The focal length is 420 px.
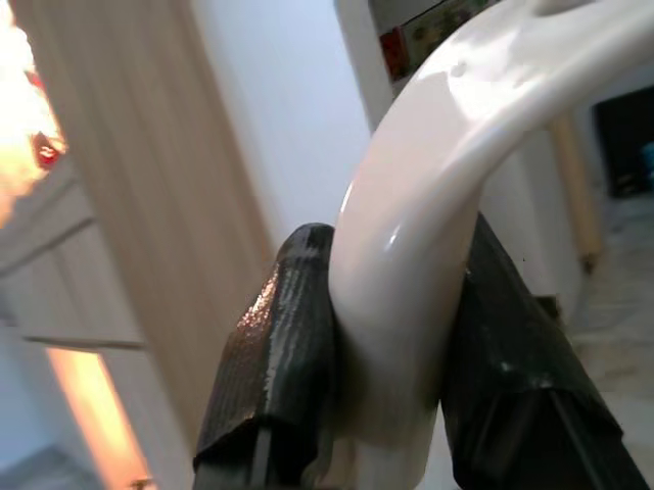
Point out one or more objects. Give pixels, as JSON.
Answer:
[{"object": "white handle", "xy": [429, 256]}]

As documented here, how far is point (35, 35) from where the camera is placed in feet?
2.719

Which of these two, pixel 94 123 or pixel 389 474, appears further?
pixel 94 123

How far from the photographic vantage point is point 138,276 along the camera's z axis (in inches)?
33.78

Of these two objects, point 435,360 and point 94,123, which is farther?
point 94,123

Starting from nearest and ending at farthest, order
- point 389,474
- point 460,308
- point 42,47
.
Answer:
point 460,308, point 389,474, point 42,47

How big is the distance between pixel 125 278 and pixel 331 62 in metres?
0.618

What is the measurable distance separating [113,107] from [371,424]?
0.989 metres

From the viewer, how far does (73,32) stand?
2.860ft

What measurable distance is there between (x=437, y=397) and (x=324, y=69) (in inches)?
35.50

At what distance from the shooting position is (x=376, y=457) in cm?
7.6

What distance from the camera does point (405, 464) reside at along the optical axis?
8.2 cm

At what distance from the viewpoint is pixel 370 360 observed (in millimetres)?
64

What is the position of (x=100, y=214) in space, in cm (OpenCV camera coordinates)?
(-45.9, -3.8, 83.5)

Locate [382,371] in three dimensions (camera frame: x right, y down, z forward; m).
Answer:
(0.008, 0.021, 0.064)

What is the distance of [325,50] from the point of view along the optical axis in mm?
877

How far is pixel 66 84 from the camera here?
0.845m

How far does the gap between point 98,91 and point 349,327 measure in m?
1.001
